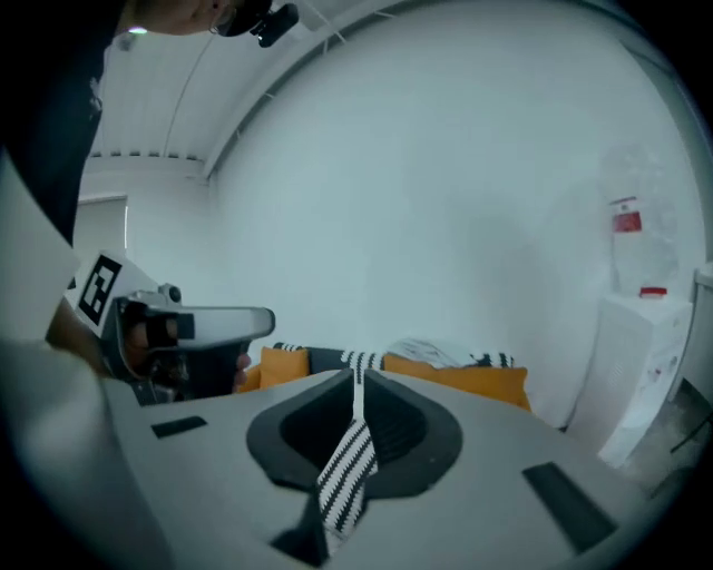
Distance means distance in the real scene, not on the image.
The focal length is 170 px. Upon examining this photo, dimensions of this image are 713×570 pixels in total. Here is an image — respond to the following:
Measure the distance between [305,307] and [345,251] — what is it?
1.548 ft

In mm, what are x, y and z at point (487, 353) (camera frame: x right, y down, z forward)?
(519, 278, 552)

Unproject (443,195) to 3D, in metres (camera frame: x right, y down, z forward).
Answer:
(0.315, -0.328, 0.539)

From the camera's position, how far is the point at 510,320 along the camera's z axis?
49.1cm

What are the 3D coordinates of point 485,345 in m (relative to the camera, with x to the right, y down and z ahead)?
(0.503, 0.243, 0.553)

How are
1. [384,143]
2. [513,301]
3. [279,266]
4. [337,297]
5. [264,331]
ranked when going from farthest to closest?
[279,266], [337,297], [384,143], [513,301], [264,331]

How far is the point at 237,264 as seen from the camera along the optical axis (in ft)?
4.735

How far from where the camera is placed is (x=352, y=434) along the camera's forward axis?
24.36 inches

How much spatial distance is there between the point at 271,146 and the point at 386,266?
1235 millimetres

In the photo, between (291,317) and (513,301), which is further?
(291,317)

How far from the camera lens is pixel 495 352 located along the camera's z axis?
0.535m

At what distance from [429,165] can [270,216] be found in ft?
3.386

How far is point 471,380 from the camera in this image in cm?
45.2

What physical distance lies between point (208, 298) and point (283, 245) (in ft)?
4.284

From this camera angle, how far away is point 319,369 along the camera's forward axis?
3.152 ft

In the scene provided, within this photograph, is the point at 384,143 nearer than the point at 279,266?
Yes

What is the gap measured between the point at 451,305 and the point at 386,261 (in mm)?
322

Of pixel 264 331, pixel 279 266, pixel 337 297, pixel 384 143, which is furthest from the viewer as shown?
pixel 279 266

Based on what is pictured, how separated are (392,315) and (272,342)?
3.817 feet

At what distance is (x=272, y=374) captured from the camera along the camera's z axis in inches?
39.89

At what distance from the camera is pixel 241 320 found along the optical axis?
0.366ft

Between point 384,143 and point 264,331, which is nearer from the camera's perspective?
point 264,331

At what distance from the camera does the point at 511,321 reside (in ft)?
1.604
